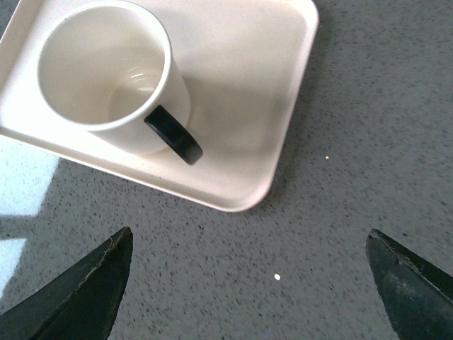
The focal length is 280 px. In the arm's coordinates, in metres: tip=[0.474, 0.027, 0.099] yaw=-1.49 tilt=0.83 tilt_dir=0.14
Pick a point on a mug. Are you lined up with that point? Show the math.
Mug: at (87, 57)
Where the gripper would land, going straight down: (245, 250)
Offset right in the image ≈ -0.117 m
Offset up in the image ≈ 0.135 m
Image right, in the arm's axes = (cos(yaw), sin(yaw)) = (cos(-1.49), sin(-1.49)) = (0.081, -0.997)
Image up, in the arm's axes = (-sin(yaw), cos(yaw)) = (0.997, 0.081)
Move = offset right × image right + offset up × image up = -0.117 × (0.081, -0.997) + 0.135 × (0.997, 0.081) = (0.125, 0.128) m
New position = tip + move = (0.474, 0.027) + (0.125, 0.128) = (0.599, 0.155) m
Length of the move = √(0.125² + 0.128²) = 0.179 m
Lined up (within 0.02 m)? 0.179 ≥ 0.02, so no
